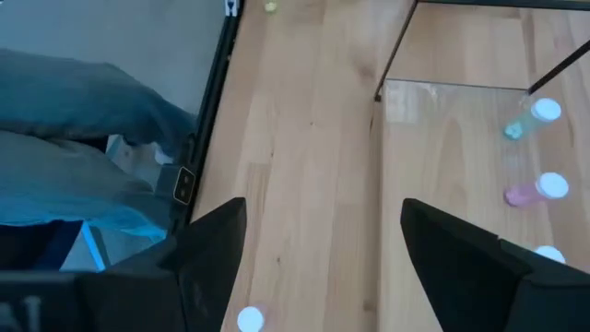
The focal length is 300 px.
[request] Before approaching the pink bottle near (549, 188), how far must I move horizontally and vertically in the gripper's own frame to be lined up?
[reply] 0.247 m to the right / 0.071 m down
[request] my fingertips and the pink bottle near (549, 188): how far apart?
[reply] 0.315 m
